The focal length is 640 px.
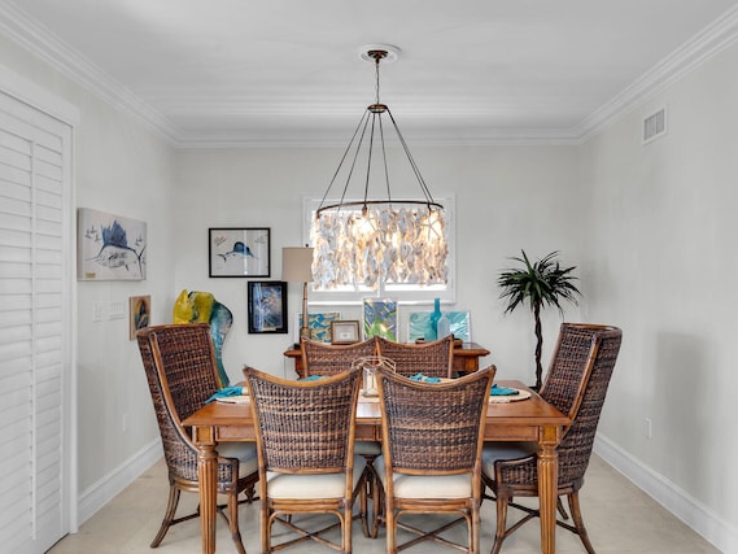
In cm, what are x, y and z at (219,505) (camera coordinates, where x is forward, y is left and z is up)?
(368, 86, -131)

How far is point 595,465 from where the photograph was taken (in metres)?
4.70

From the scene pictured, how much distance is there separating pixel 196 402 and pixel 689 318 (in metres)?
2.77

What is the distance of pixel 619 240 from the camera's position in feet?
15.1

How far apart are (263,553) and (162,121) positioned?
341 centimetres

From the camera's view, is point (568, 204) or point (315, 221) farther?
point (568, 204)

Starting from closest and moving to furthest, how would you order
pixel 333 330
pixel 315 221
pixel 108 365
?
pixel 315 221
pixel 108 365
pixel 333 330

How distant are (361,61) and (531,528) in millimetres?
2778

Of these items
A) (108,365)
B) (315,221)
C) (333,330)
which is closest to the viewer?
(315,221)

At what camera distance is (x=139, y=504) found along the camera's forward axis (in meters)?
3.93

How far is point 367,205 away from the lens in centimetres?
328

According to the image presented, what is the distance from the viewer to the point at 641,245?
4225 millimetres

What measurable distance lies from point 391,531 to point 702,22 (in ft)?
9.33

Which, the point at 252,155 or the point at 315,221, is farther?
the point at 252,155

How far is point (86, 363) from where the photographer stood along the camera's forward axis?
3717 millimetres

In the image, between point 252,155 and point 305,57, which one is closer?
point 305,57

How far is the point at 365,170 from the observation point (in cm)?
545

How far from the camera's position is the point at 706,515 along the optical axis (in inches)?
131

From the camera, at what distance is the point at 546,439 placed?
2.86 m

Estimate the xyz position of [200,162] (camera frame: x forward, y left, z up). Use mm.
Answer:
(5457, 1439, 974)

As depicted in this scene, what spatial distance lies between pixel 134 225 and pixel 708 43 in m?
3.66

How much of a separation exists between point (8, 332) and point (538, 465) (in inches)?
97.4

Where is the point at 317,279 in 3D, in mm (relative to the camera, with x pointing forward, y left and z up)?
(3363, 273, -14)
